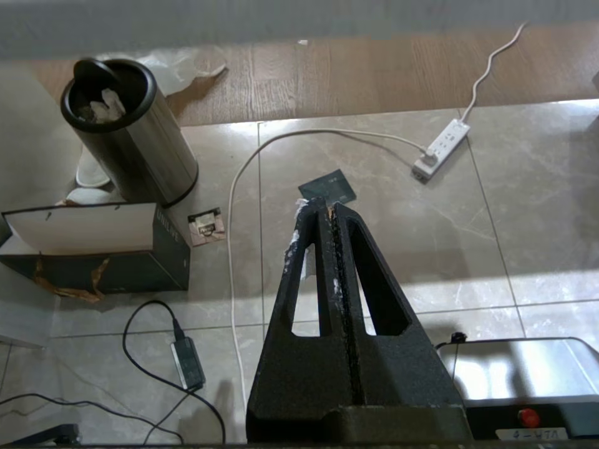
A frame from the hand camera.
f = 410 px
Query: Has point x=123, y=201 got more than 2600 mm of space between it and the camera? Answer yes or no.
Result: No.
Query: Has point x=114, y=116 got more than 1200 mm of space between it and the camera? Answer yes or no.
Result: No.
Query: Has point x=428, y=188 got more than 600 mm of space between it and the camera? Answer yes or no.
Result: Yes.
